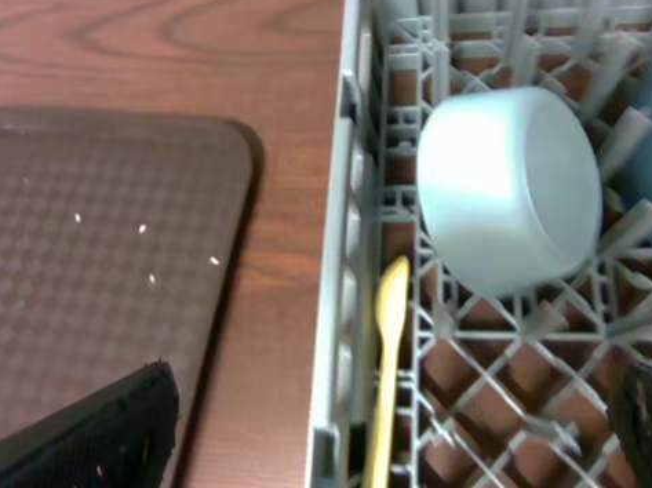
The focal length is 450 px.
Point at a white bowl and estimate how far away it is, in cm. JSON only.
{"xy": [509, 173], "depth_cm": 19.9}
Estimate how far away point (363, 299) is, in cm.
26.3
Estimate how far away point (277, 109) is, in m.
0.373
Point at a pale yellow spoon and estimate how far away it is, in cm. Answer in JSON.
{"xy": [396, 276], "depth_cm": 28.1}
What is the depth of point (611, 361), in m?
0.278
